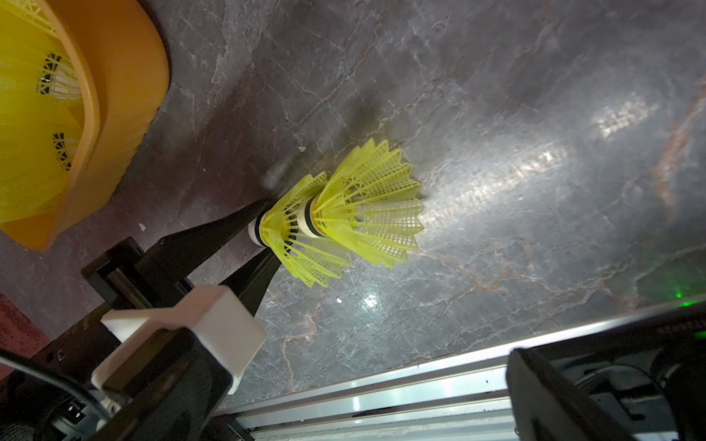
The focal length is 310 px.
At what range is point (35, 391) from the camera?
16.7cm

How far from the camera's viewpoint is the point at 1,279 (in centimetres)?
56.2

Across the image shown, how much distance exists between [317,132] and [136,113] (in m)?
0.120

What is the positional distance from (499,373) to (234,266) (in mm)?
238

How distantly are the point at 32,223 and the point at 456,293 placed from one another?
1.206 ft

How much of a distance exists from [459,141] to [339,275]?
0.128m

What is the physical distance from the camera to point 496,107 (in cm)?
15.4

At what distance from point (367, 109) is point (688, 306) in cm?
20.1

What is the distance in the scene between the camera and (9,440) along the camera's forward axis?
161mm

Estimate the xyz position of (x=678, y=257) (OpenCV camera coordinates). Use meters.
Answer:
(0.166, 0.017, 0.160)

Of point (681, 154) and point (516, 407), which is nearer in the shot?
point (516, 407)

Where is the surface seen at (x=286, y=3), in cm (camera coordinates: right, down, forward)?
(-3.7, -11.2, 16.5)

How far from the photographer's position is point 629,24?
0.398ft

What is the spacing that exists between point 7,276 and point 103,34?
0.615 meters

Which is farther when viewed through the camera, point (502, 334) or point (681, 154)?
point (502, 334)

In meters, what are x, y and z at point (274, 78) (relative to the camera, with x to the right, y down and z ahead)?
(-0.049, -0.083, 0.190)

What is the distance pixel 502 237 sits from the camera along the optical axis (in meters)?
0.189

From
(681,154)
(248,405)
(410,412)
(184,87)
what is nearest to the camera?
(681,154)

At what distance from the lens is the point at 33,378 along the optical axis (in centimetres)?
16.8

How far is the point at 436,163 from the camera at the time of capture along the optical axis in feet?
0.592

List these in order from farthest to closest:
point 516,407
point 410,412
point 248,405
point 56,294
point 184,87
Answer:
point 56,294
point 248,405
point 410,412
point 184,87
point 516,407

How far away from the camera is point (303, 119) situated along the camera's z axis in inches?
7.75

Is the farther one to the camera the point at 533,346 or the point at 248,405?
the point at 248,405
